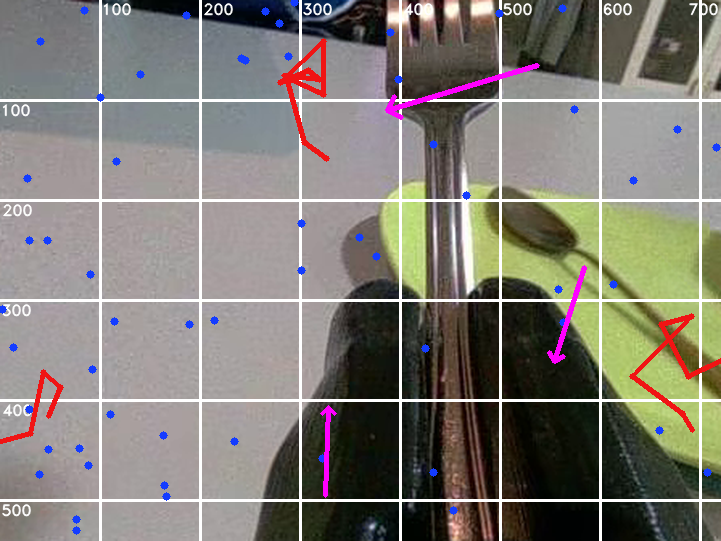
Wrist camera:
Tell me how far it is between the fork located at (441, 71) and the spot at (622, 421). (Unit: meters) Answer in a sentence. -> They're about 0.087 m apart.
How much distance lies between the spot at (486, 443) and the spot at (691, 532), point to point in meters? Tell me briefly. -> 0.022 m
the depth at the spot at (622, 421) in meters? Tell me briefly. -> About 0.066 m from the camera.
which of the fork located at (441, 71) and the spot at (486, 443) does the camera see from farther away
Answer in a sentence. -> The more distant is the fork located at (441, 71).
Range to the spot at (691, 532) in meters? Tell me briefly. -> Somewhere near 0.059 m.
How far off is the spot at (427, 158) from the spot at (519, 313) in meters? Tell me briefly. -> Straight line: 0.050 m.
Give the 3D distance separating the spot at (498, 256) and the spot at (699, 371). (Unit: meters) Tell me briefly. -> About 0.102 m, straight-line.
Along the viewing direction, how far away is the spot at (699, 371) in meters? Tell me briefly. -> Roughly 0.250 m from the viewpoint.
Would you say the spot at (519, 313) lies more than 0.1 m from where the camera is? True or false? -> false
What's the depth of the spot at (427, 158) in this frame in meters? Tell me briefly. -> 0.125 m.
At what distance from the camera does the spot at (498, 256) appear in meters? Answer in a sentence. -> The spot at (498, 256) sits about 0.311 m away.
